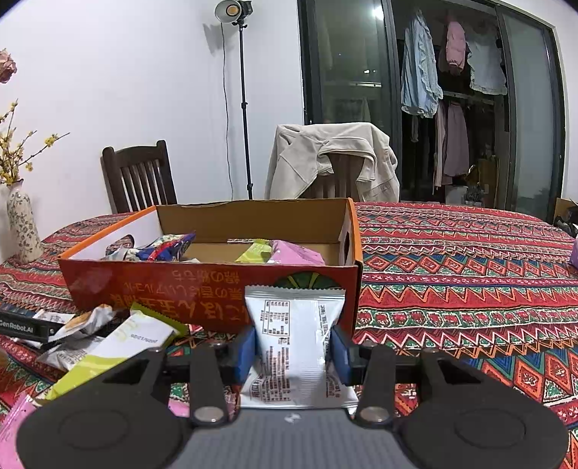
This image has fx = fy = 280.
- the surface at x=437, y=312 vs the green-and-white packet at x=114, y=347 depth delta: 7.6 cm
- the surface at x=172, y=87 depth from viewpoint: 122.7 cm
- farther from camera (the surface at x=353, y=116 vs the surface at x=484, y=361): The surface at x=353, y=116
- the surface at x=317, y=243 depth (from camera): 42.1 cm
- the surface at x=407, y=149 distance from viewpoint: 287.2 cm
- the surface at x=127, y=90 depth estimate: 92.0 cm
